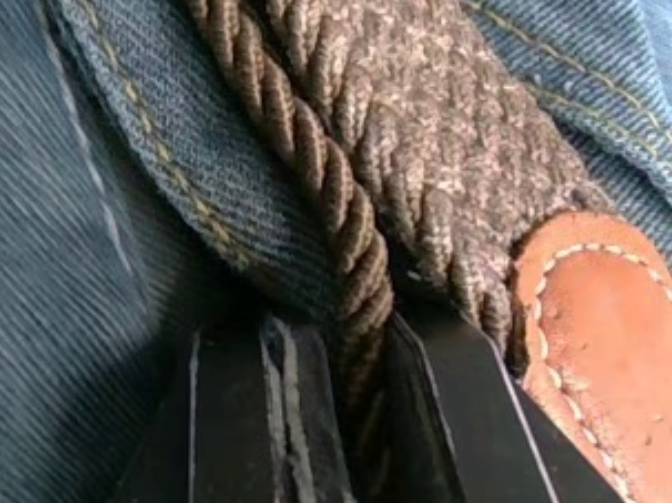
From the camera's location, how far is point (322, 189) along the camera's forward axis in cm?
8.7

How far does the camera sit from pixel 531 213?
0.098 meters

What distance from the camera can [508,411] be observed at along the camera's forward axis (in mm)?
72

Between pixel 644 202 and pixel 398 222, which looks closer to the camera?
pixel 398 222

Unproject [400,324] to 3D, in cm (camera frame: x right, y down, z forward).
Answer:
(0.6, 0.7, 8.2)

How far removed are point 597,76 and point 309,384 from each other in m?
0.066

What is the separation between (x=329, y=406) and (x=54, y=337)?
0.027m

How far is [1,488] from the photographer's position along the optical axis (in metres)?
0.073

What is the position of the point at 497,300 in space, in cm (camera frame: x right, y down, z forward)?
(1.6, 0.5, 9.0)

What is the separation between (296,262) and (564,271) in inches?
1.17

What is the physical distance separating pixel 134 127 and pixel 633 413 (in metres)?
0.061

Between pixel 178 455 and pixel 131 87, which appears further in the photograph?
pixel 131 87

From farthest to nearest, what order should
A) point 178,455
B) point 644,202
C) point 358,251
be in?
point 644,202
point 358,251
point 178,455

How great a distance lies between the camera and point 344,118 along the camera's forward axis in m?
0.088

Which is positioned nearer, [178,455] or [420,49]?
[178,455]

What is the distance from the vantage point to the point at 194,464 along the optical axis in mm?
64

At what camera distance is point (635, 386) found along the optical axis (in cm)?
9.8

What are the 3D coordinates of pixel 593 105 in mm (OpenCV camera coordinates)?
(33, -19, 117)

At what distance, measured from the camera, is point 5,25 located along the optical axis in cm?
8.6

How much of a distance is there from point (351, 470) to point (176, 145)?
0.120 feet

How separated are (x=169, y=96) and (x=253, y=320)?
0.025 m

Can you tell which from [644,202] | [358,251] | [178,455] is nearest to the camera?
[178,455]

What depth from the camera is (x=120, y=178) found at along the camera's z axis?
8.7cm
